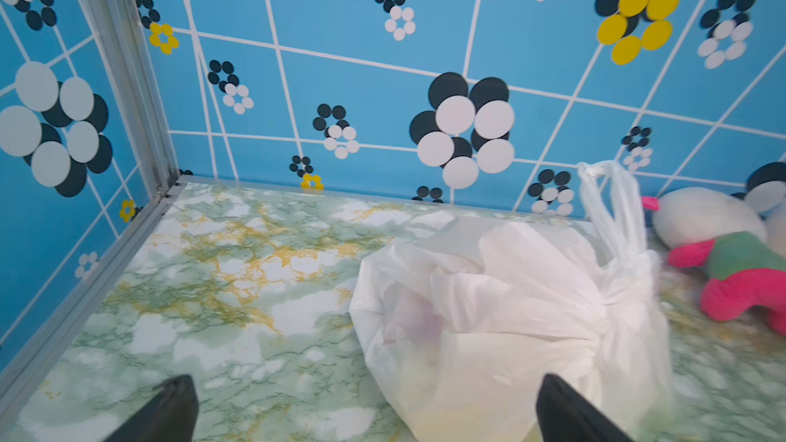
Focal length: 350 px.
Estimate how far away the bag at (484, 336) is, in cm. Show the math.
True size ~ 23.0 cm
Edges: (373, 374), (658, 279)
Size in the image = sqrt((658 - 373)**2 + (374 - 279)**2) = 300 px
Distance from the camera = focal length * true size / size in the image = 350 * 23.0 / 300 = 26.8 cm
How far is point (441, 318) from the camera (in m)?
0.286
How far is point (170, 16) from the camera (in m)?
0.441
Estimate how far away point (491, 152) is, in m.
0.524
